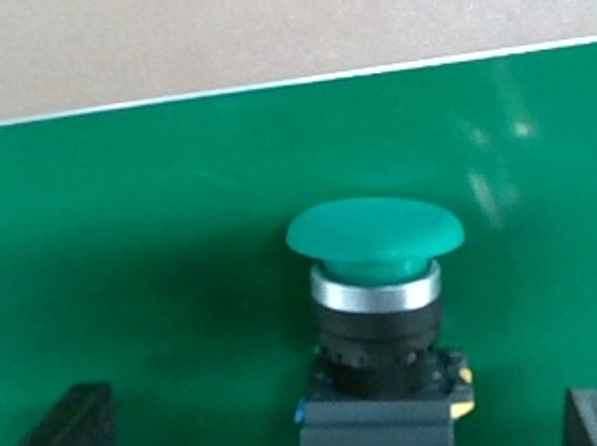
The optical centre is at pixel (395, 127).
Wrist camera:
(1) Identify the green-capped button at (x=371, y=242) and give its position relative to the camera as x, y, z in cm, using the axes x right, y down, z forward.
Solution: (-0.5, 2.6, 17.2)
